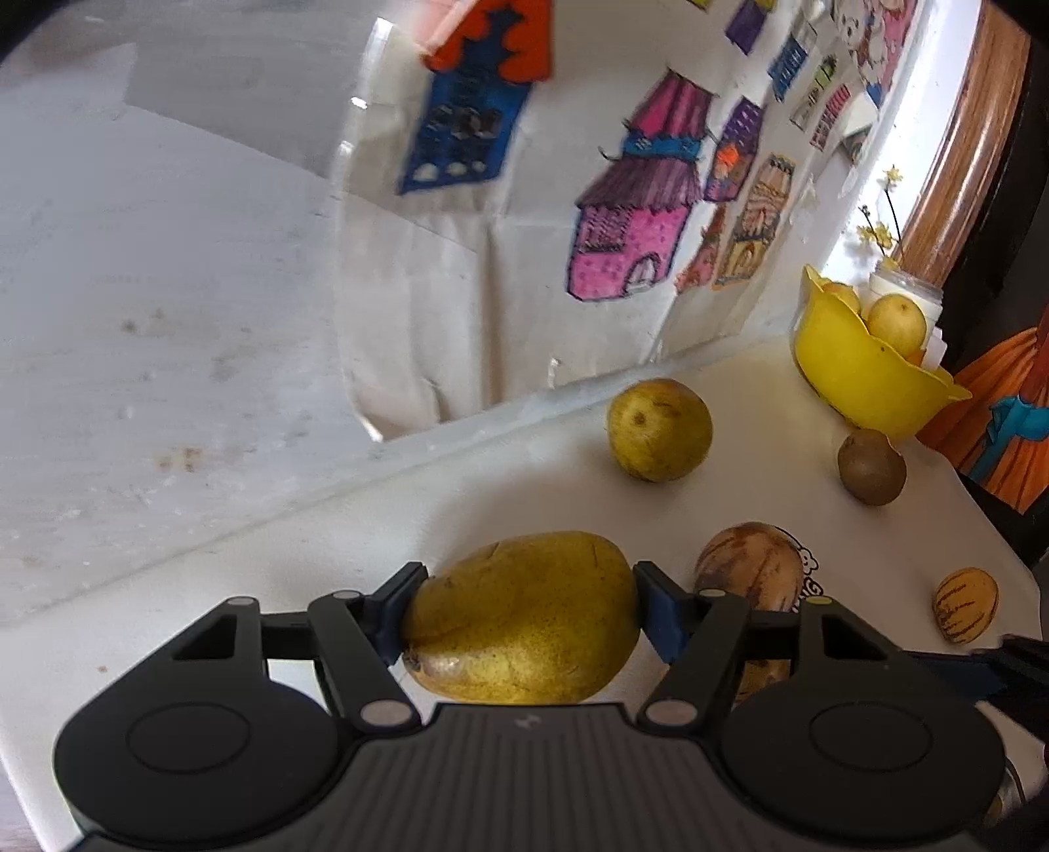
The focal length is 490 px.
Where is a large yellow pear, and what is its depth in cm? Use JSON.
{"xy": [525, 620], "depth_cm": 10.9}
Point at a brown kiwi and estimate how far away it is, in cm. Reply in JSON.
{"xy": [872, 467], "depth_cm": 29.0}
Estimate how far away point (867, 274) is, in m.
0.419
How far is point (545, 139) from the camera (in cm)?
13.5
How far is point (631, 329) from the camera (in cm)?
24.0
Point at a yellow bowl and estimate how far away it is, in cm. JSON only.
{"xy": [853, 374], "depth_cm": 36.4}
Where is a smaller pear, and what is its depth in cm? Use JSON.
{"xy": [659, 430], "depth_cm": 21.8}
